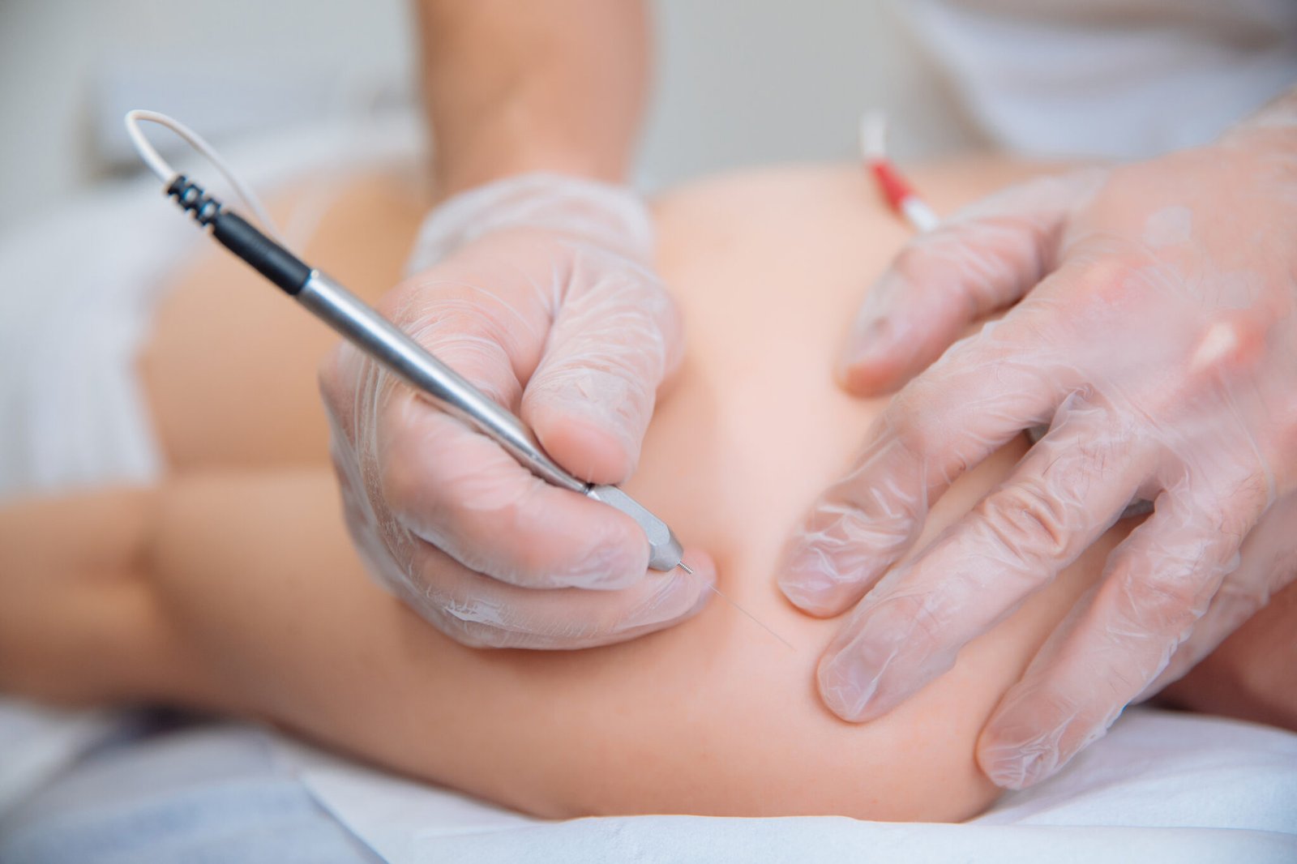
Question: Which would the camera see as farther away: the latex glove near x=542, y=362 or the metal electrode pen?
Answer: The latex glove is further.

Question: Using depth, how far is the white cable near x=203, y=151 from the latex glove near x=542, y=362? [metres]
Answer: ~0.098 m

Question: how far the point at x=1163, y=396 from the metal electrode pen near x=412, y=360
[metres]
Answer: I get 0.161 m.

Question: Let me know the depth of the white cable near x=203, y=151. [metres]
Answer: Somewhere near 0.279 m.

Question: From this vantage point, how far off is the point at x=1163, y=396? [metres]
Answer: Around 0.255 m.

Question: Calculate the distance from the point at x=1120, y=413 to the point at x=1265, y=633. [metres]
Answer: Somewhere around 0.073 m.

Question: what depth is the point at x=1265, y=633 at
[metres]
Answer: Approximately 0.279 m.

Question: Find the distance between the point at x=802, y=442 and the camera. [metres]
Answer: Estimated at 0.279 m.

